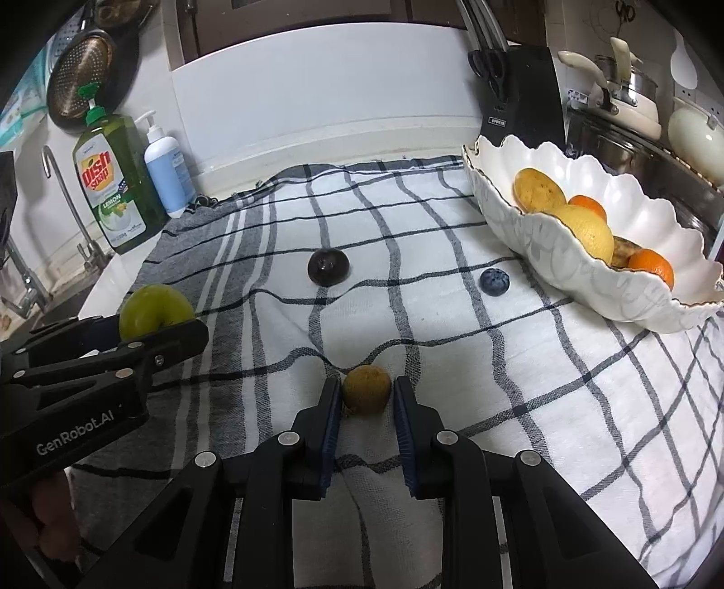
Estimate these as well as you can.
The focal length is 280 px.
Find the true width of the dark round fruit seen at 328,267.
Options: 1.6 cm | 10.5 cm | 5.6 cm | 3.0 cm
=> 3.0 cm
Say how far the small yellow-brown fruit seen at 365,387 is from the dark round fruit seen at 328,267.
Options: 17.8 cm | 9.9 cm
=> 9.9 cm
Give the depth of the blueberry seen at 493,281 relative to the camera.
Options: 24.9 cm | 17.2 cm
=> 17.2 cm
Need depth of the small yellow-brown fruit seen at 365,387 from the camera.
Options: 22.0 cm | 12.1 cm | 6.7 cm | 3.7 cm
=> 12.1 cm
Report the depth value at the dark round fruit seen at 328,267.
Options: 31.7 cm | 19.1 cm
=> 19.1 cm
